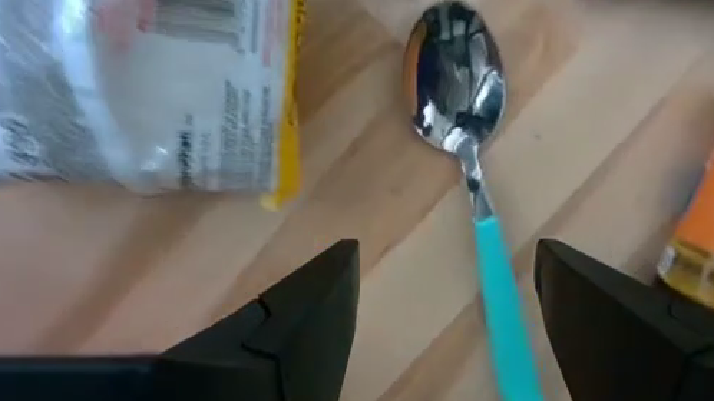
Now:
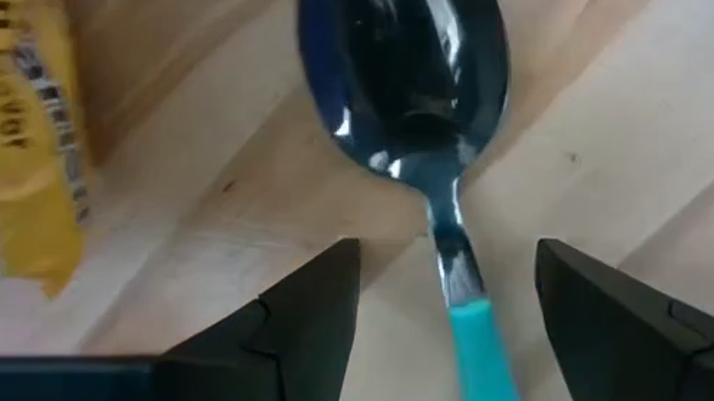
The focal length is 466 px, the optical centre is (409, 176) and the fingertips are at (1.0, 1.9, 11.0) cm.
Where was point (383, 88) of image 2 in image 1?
[446, 97]
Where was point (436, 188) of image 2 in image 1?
[467, 153]
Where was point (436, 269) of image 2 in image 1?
[466, 199]
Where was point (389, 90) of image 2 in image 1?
[449, 98]
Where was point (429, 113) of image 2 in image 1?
[464, 111]
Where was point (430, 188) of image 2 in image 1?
[464, 153]
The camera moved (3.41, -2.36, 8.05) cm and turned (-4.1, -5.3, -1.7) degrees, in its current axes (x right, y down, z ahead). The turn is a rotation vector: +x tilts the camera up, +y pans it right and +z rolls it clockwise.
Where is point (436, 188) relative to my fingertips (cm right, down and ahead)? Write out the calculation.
In image 1: (467, 153)
Lens distortion: small
Without the rotation = (467, 153) rotated by (4.1, 5.3, 1.7) degrees = (513, 121)
Parallax in x = 513 - 436 = 77 px
Pixels from centre = 513 - 409 = 104 px
Depth = (focal length * move right - pixels from centre * move ahead) / parallax = (466 * 3.41 - 104 * 8.05) / 77 = (1589.06 - 837.2) / 77 = 751.86 / 77 = 9.8 cm
Right of the camera = (x - centre x) * depth / focal length = (436 - 409) * 9.8 / 466 = 0.6 cm
Down from the camera = (y - centre y) * depth / focal length = (188 - 176) * 9.8 / 466 = 0.3 cm
Offset = (right, down, depth) - fingertips = (0.6, 0.3, 9.8) - (1.0, 1.9, 11.0) = (-0.4, -1.6, -1.2) cm
Between the fingers? no
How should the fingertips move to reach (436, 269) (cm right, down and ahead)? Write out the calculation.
In image 1: (466, 199)
Lens distortion: small
Without the rotation = (466, 199) rotated by (4.1, 5.3, 1.7) degrees = (510, 168)
Parallax in y = 168 - 269 = -101 px
Pixels from centre = 168 - 176 = -8 px
Depth = (focal length * move down - pixels from centre * move ahead) / parallax = (466 * (-2.36) - (-8) * 8.05) / (-101) = (-1099.76 - (-64.4)) / (-101) = -1035.36 / (-101) = 10.3 cm
Right of the camera = (x - centre x) * depth / focal length = (436 - 409) * 10.3 / 466 = 0.6 cm
Down from the camera = (y - centre y) * depth / focal length = (269 - 176) * 10.3 / 466 = 2.1 cm
Offset = (right, down, depth) - fingertips = (0.6, 2.1, 10.3) - (1.0, 1.9, 11.0) = (-0.4, 0.2, -0.7) cm
Between the fingers? yes
